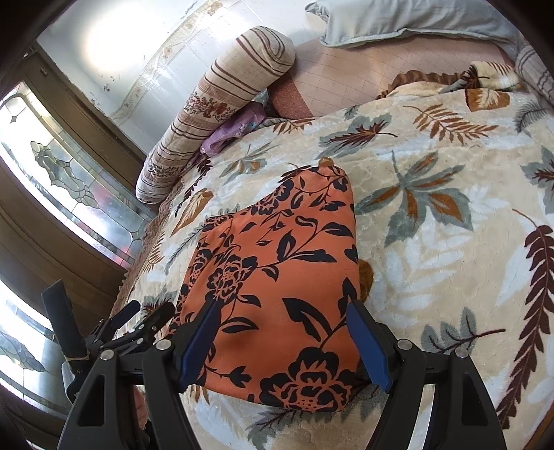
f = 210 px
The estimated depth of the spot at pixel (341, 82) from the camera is 0.391 m.
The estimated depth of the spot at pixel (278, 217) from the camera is 0.263 m.
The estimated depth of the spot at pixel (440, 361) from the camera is 0.061 m.
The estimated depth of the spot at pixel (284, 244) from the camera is 0.213 m.
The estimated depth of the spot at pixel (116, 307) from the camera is 0.491 m.
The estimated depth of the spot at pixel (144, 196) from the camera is 0.703 m.
